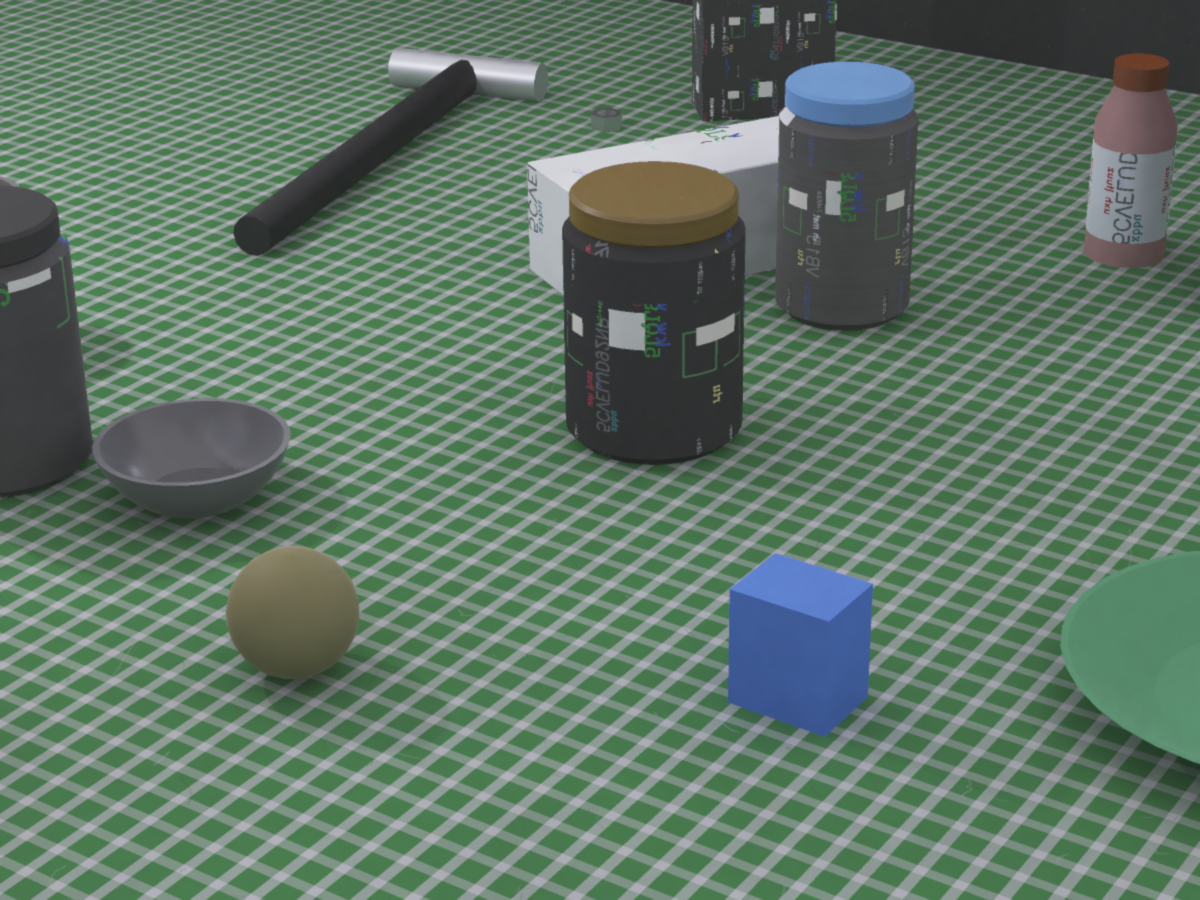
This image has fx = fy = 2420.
the surface at (926, 194) → the ball @ (292, 612) length - 0.7 m
the jar @ (846, 195) / the hammer @ (388, 134) distance - 0.4 m
closer one (the jar @ (846, 195), the hammer @ (388, 134)) - the jar
the bottle @ (1132, 166) depth (from camera) - 1.4 m
distance from camera to the ball @ (292, 612) - 1.0 m
